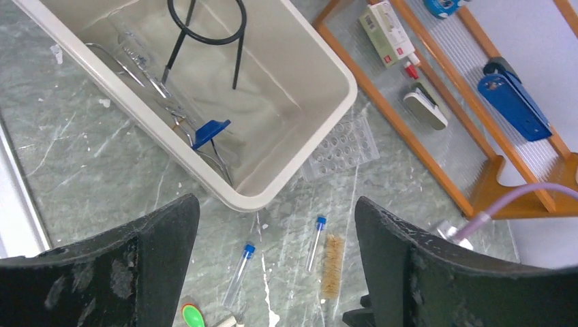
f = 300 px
[request] Is the bin at (x=328, y=116) less than 0.1 m from the camera? (yes/no)
[reply] No
[request] Is the brush at (x=332, y=266) less than 0.22 m from the camera? (yes/no)
[reply] No
[request] Is the point at (x=65, y=256) less than 0.1 m from the camera? (yes/no)
[reply] Yes
[request] Is the point at (x=229, y=234) less than 0.96 m from the camera? (yes/no)
[reply] Yes
[request] Is the point at (x=102, y=293) less than 0.1 m from the camera? (yes/no)
[reply] Yes
[request] Is the blue clip at (x=212, y=131) less than 0.2 m from the camera? (yes/no)
[reply] No
